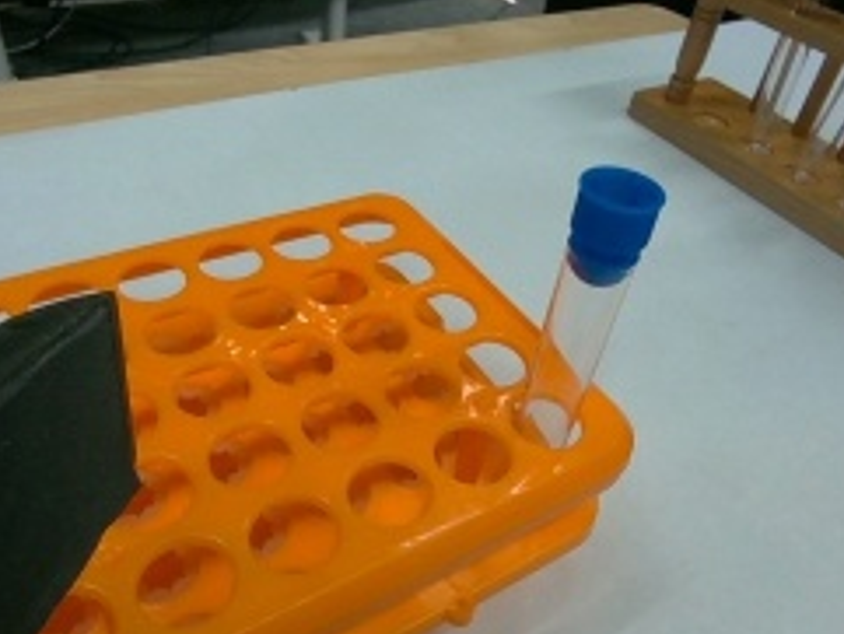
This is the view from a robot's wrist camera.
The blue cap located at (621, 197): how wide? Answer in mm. 14
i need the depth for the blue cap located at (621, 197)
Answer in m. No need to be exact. 0.15
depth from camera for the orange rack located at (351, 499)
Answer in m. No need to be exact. 0.17
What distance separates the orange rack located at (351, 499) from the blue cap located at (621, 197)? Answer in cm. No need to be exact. 9
